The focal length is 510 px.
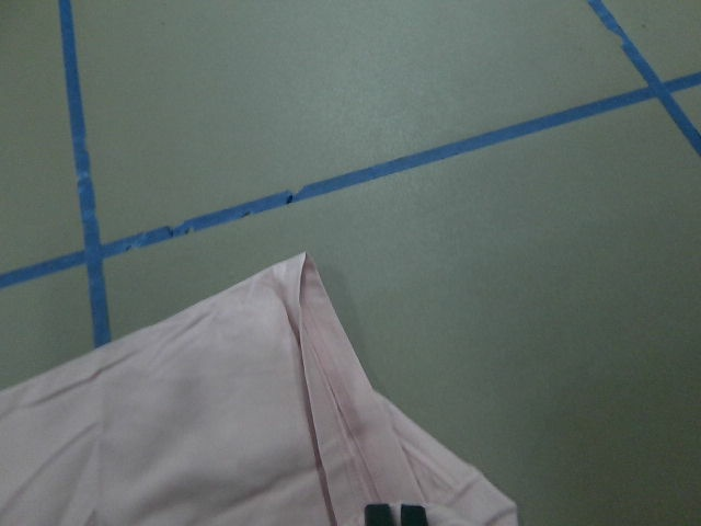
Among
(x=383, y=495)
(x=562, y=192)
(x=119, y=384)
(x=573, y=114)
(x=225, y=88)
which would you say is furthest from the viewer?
(x=225, y=88)

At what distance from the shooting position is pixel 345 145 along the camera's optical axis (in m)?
0.343

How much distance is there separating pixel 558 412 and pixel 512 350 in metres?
0.039

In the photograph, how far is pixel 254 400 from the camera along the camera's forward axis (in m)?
0.274

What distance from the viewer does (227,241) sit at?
0.315 meters

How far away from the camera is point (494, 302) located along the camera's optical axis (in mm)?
292

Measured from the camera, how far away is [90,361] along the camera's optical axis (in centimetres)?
28.6

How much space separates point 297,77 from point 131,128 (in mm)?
123

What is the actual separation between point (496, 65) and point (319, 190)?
0.534ft

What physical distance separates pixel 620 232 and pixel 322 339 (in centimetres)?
19.1

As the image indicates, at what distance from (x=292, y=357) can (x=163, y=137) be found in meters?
0.184

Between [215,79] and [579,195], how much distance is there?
0.874 ft

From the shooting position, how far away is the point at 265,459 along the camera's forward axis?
0.858 feet

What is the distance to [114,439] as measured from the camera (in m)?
0.268

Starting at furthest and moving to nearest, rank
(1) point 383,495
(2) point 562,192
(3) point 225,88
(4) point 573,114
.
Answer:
(3) point 225,88
(4) point 573,114
(2) point 562,192
(1) point 383,495

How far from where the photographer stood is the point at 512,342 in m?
0.282

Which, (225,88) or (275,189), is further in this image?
(225,88)

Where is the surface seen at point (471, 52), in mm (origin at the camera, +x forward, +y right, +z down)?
(373, 88, -154)

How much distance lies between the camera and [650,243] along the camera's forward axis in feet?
0.994

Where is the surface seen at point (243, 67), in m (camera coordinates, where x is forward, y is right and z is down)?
(0.376, -0.080, -0.144)

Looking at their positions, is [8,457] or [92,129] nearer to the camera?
[8,457]

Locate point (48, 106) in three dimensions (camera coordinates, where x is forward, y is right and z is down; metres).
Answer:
(0.367, -0.220, -0.112)

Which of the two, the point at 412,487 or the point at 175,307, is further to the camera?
the point at 175,307
